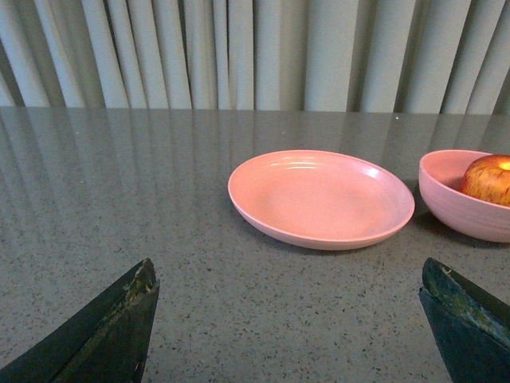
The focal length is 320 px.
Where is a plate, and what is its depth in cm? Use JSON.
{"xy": [319, 200], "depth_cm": 35.3}
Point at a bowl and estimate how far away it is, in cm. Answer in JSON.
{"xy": [466, 211], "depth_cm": 26.5}
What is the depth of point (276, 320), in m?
0.22
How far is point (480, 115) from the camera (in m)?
0.71
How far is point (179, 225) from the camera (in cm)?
31.7
